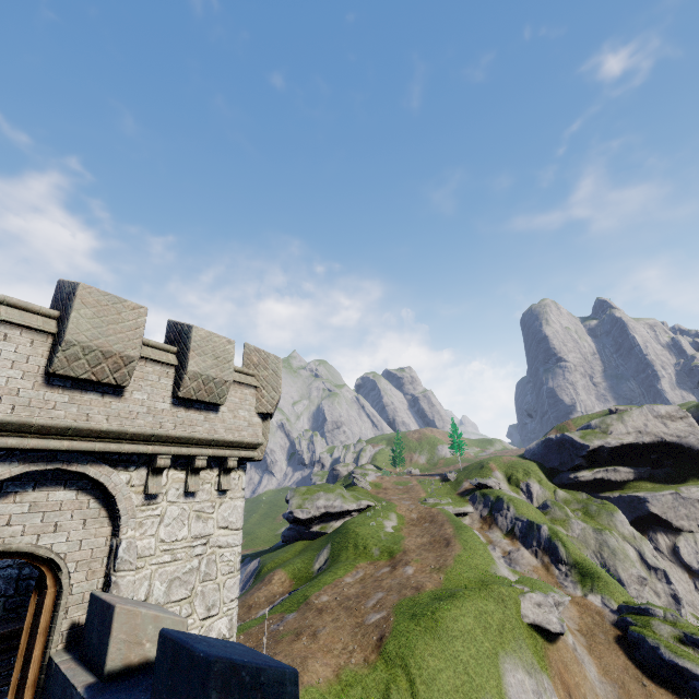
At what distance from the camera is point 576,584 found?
34.7 m

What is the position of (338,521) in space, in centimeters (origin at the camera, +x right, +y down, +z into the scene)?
(-171, 2559, 5200)

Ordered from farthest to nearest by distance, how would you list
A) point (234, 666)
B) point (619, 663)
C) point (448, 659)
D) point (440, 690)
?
point (619, 663) → point (448, 659) → point (440, 690) → point (234, 666)

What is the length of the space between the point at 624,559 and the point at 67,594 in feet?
190

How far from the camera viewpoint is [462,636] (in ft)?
81.1

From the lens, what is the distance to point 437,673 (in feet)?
74.6

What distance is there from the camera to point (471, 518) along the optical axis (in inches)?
2025

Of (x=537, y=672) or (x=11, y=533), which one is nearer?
(x=11, y=533)

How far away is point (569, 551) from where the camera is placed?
37.9m

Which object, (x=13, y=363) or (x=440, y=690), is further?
(x=440, y=690)

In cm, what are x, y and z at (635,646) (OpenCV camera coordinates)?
(2269, 2356, 2777)

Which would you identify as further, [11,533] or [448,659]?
[448,659]

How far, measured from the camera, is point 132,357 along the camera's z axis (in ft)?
24.1

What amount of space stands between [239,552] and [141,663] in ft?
13.9

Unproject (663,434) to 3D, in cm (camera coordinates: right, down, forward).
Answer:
(5079, 1369, 5653)

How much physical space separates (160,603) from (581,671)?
32.8 metres

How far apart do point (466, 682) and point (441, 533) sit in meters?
18.7

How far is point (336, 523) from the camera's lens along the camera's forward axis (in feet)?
169

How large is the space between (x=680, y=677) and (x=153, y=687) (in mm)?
37867

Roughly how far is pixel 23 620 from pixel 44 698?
7324mm

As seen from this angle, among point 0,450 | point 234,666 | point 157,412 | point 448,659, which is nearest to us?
point 234,666

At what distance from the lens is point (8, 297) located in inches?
245

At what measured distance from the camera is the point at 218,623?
8.73m
